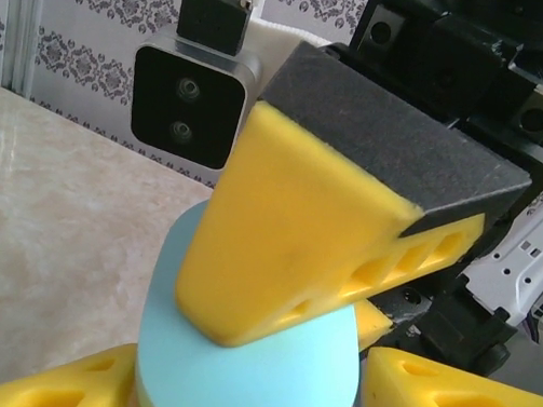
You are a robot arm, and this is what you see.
Input: If I'm looking through this camera, how far away is the point at (397, 179) in inches?
Output: About 2.8 inches
Input: What's the depth to the point at (144, 5) in inches?
Output: About 27.4 inches
Input: What depth does the camera see the point at (344, 165) at in inches?
Output: About 2.7 inches
Input: Depth of the point at (285, 361) from the viewer in inches?
Output: About 3.0 inches
